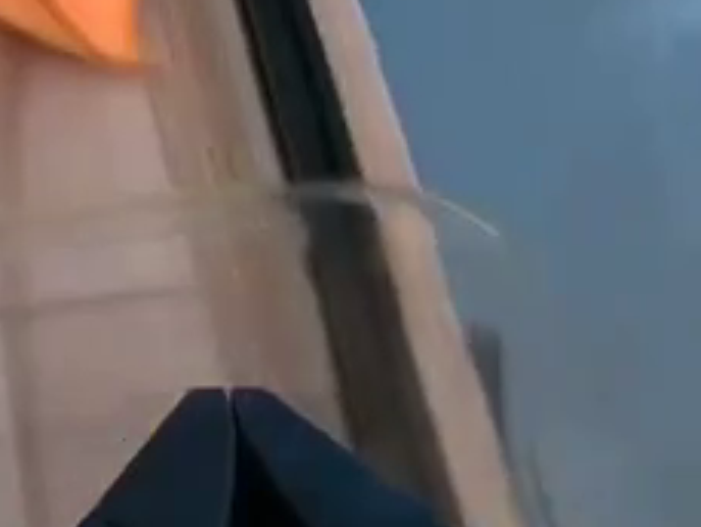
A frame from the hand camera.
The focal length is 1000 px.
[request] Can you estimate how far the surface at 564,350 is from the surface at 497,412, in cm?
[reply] About 106.7 cm, straight-line.
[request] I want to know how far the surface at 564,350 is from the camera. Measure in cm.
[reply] 134.2 cm from the camera.
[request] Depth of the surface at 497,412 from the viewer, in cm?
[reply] 30.1 cm from the camera.
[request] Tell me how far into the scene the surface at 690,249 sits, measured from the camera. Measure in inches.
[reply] The surface at 690,249 sits about 57.7 in away.
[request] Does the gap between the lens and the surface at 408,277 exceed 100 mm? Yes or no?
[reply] Yes
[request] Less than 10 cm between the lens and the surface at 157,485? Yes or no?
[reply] Yes
